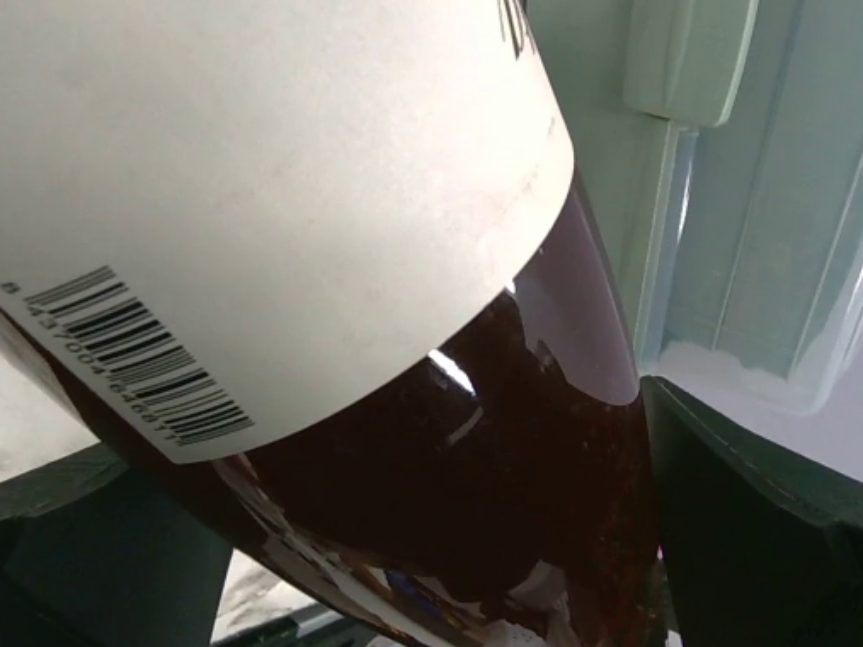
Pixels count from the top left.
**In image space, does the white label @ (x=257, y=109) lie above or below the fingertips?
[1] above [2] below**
[1]

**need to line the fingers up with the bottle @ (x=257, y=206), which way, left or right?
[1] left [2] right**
[1]

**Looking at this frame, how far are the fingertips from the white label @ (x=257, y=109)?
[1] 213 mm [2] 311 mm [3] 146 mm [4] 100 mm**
[4]

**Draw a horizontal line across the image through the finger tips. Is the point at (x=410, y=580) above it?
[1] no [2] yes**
[1]

